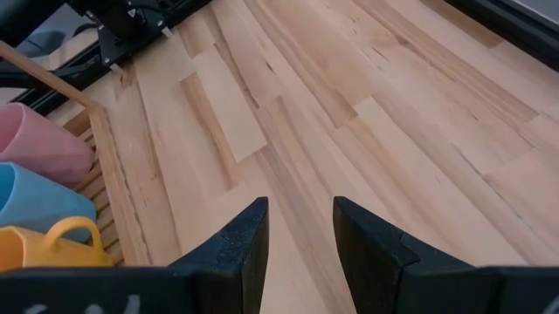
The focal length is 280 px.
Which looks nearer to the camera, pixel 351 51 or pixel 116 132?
pixel 351 51

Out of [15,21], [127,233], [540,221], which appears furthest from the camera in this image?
[15,21]

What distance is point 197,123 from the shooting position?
366 millimetres

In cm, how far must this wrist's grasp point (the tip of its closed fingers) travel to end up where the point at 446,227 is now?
17.5

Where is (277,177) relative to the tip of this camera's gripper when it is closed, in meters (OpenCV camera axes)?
(-0.012, 0.001, 0.187)

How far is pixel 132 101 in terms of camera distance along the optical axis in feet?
1.42

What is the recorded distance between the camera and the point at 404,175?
25.4 cm

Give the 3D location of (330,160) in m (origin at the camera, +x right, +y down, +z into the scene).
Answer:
(0.052, 0.002, 0.284)

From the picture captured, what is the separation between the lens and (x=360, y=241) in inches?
3.17

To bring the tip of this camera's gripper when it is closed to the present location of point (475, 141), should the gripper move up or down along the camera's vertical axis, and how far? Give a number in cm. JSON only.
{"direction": "up", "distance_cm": 3.3}

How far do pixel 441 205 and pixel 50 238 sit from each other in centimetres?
33.0

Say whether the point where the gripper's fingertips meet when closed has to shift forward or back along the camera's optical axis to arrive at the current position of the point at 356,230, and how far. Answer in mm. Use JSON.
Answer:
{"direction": "back", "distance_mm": 27}

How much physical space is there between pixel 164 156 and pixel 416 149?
11.39 inches

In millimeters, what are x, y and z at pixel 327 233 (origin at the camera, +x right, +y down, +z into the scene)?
(44, 67, 256)

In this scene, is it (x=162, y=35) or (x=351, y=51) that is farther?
(x=162, y=35)

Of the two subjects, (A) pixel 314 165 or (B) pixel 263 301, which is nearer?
(B) pixel 263 301

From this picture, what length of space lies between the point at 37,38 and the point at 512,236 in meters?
0.92

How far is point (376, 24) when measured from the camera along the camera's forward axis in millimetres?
336

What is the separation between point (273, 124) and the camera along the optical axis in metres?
0.33

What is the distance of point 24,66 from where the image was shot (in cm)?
35.2

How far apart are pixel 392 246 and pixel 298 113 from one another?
0.26 meters

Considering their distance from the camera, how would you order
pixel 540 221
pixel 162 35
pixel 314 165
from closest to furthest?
pixel 540 221 < pixel 314 165 < pixel 162 35

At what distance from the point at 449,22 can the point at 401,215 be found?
0.724ft

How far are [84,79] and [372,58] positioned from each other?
0.47m

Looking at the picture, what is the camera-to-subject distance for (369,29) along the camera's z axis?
0.34 meters

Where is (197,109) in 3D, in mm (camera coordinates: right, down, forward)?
(-106, -65, 377)

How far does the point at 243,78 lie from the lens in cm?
37.2
